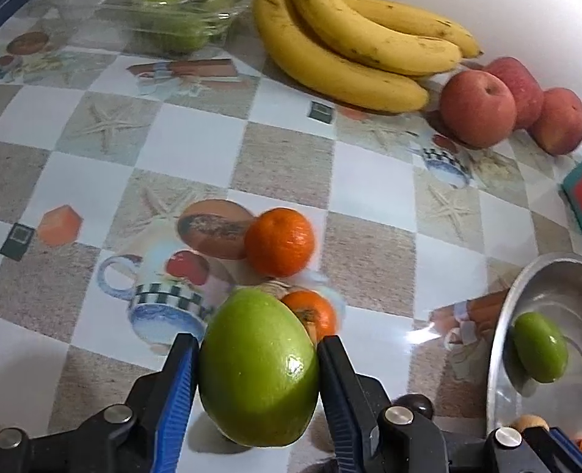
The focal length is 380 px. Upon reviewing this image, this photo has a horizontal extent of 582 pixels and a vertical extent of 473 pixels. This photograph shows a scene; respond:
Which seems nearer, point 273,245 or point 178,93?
point 273,245

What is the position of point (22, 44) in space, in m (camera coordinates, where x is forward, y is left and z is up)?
(0.276, 0.270, 0.203)

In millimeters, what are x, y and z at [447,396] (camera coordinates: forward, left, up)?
(213, -104, -102)

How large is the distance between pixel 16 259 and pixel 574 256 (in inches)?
16.45

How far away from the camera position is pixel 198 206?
0.235m

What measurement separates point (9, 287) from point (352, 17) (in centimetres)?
31.7

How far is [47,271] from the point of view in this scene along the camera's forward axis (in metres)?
0.193

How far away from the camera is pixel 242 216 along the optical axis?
0.781ft

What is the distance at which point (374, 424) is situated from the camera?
0.074 metres

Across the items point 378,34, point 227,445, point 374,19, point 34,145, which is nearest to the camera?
point 227,445

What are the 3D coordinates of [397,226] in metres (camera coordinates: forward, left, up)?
(0.259, -0.075, 0.007)

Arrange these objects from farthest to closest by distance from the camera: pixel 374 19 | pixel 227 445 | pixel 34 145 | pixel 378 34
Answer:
pixel 374 19, pixel 378 34, pixel 34 145, pixel 227 445

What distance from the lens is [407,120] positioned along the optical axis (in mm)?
320

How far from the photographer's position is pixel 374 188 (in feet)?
0.879

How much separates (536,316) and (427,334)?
3.52 inches

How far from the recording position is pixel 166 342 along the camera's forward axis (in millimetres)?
194

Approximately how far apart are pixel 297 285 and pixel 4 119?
264 millimetres

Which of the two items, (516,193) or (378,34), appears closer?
(378,34)

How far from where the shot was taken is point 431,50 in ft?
0.901

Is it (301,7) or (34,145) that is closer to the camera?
(34,145)

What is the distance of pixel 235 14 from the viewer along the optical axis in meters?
0.271

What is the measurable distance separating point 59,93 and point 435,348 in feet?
1.125

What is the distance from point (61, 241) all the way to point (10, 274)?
0.041m
